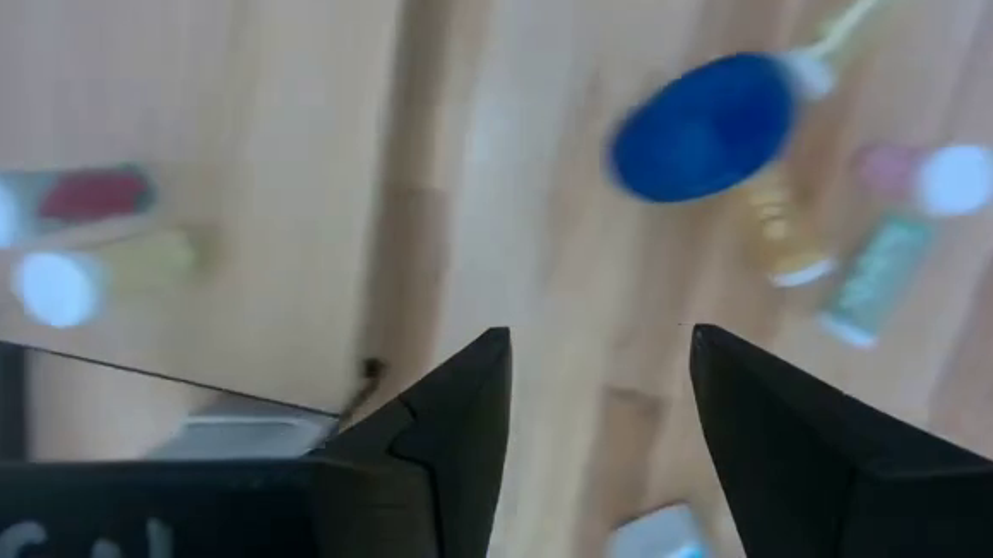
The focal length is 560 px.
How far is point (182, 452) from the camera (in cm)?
26.2
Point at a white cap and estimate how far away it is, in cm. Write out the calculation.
Pixel: (59, 284)
Edges: (13, 288), (104, 292)
Size in the image = √((104 - 13)² + (292 - 288)²) = 91 px
Actual size ≈ 2.9 cm
Distance from the camera = focal length × actual size / size in the image = 560 × 2.9 / 91 = 17.8 cm
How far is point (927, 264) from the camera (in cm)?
27.3
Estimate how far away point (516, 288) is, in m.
0.29
